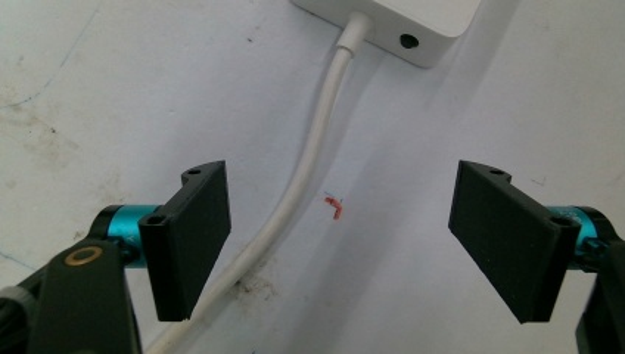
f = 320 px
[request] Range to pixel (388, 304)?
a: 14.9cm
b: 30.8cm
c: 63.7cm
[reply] a
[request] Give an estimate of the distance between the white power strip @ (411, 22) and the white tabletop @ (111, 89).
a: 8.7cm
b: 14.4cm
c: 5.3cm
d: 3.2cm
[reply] b
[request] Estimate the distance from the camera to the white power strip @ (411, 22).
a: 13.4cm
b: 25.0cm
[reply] a
